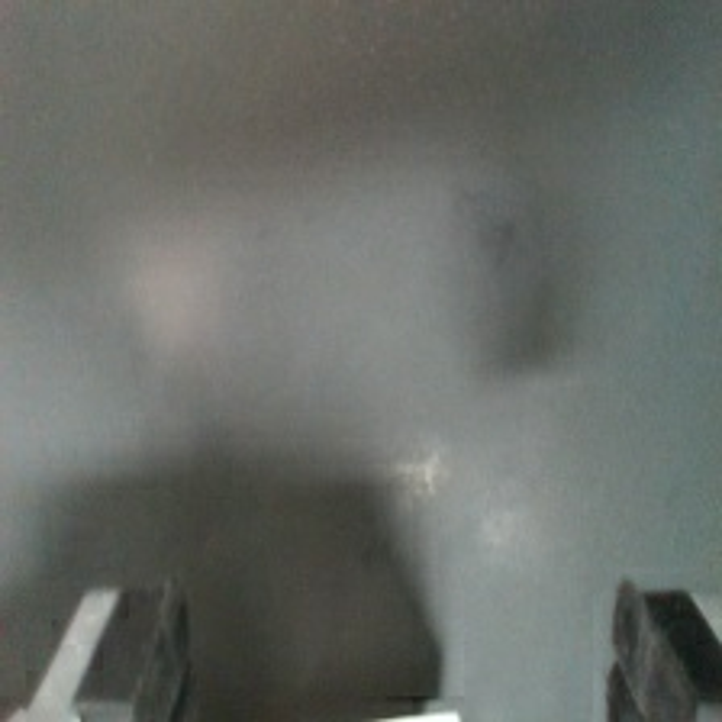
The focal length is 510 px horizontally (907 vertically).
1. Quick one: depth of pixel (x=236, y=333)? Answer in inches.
3.7 inches
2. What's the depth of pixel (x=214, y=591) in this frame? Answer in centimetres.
10.5 centimetres
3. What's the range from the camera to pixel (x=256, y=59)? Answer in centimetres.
8.4 centimetres
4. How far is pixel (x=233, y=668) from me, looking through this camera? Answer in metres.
0.110 metres
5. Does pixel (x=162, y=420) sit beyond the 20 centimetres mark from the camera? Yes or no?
no
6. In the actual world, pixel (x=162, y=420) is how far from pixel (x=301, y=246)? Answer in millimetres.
32 millimetres
